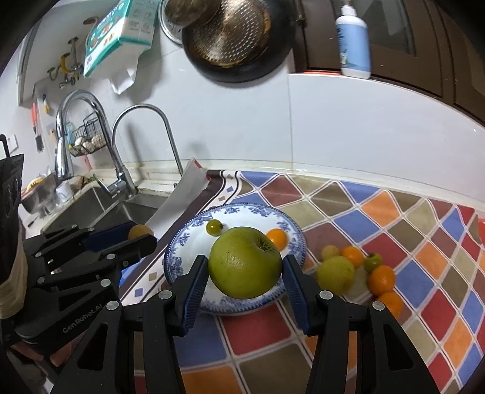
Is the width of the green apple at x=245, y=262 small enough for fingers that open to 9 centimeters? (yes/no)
Yes.
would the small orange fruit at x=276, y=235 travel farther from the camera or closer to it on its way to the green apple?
closer
